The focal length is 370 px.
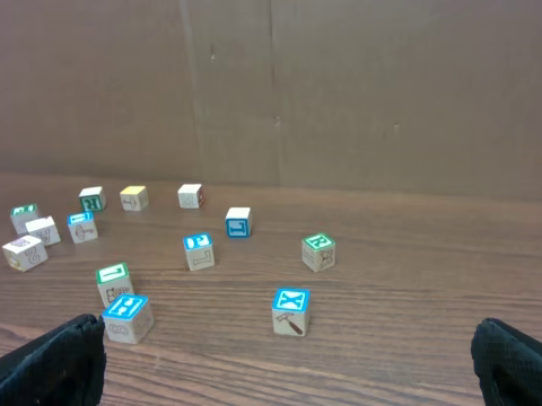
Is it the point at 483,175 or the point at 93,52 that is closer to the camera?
the point at 483,175

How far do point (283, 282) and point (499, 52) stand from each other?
42.5 centimetres

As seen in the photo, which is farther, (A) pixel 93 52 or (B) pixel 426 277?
(A) pixel 93 52

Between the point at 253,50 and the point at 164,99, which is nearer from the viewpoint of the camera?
the point at 253,50

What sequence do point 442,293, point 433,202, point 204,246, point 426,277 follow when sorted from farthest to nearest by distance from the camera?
point 433,202 > point 204,246 > point 426,277 > point 442,293

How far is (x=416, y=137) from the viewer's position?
1.820 ft

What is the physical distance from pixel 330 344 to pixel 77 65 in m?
0.639

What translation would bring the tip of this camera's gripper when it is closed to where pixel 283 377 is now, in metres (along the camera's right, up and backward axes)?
(0.004, -0.107, -0.202)

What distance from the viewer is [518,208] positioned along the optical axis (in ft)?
1.721

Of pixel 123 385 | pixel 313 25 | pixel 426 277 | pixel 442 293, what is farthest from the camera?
pixel 313 25

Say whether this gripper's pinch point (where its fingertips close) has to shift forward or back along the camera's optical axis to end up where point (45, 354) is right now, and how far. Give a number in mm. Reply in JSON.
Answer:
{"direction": "back", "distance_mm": 21}

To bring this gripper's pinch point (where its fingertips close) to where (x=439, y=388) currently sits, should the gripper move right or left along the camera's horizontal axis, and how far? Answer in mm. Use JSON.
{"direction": "right", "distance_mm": 124}

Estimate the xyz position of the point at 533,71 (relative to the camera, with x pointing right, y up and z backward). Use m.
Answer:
(0.362, 0.181, -0.474)

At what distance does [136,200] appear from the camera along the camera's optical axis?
58.6 centimetres

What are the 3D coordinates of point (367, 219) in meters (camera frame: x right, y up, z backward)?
(0.141, -0.024, -0.525)

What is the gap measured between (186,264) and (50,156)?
509 mm

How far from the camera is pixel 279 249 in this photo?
0.469 meters

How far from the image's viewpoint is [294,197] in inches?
23.84

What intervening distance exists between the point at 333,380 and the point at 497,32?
1.589ft

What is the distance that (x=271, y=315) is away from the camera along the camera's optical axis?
361 millimetres

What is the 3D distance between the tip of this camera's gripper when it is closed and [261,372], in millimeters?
233

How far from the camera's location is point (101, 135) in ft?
2.355

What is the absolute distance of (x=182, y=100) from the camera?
63.6 centimetres

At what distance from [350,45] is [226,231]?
32.3 centimetres

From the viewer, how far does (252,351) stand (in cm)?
32.4

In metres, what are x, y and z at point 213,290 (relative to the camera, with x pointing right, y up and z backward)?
(-0.061, -0.095, -0.403)

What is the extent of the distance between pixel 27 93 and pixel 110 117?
180mm
